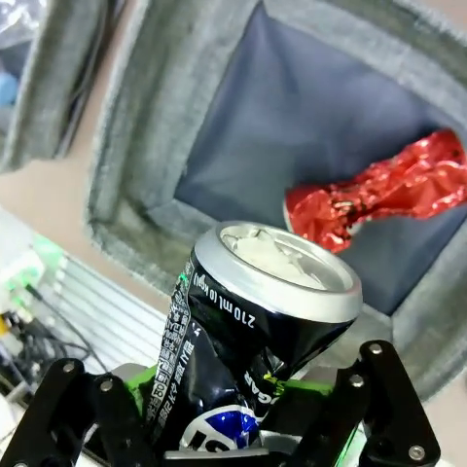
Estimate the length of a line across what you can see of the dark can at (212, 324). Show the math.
True span ~ 4.1 cm
Edges: (174, 292), (281, 381)
Span in the image = sqrt((281 - 174)**2 + (381 - 292)**2) = 139 px
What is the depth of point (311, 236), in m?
0.210
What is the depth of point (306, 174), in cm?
24.4
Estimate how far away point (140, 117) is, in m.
0.230
